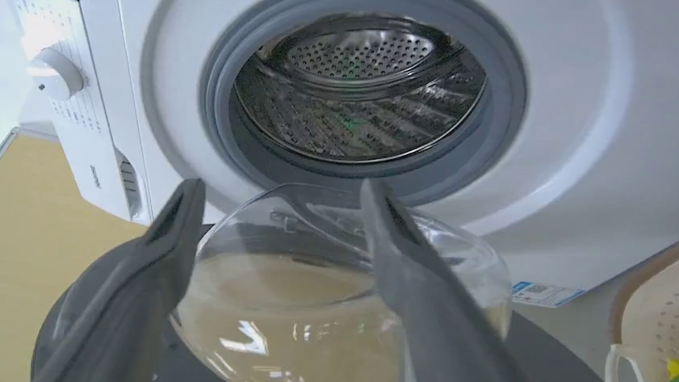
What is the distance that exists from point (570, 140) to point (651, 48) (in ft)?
0.39

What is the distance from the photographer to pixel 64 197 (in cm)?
107.6

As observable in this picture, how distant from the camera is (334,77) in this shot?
0.85 m

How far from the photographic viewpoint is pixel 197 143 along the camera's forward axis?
474 millimetres

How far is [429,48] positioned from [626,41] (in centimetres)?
48.1

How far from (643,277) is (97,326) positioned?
54.7cm

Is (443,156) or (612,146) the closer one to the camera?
(612,146)

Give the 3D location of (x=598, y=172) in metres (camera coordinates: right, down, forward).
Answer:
(0.270, -0.021, 0.461)

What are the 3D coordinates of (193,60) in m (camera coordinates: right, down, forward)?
(-0.145, -0.131, 0.373)

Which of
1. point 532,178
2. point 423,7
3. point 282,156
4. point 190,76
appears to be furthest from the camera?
point 282,156

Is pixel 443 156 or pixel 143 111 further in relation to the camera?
pixel 443 156

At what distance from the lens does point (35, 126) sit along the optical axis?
3.815ft

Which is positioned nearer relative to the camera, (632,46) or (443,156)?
(632,46)

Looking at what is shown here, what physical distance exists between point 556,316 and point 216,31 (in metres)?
0.76

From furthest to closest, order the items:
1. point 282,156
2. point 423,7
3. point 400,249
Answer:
point 282,156
point 423,7
point 400,249

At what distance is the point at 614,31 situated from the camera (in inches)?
13.41

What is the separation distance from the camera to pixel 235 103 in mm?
453

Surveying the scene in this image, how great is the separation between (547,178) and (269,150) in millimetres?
342

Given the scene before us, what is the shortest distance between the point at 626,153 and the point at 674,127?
45mm

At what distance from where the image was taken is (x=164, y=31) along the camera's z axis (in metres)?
0.34

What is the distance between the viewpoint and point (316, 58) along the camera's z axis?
81.1cm

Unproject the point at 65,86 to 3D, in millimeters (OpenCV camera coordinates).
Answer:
(-285, -109, 370)

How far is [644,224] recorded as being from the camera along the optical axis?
53.7cm
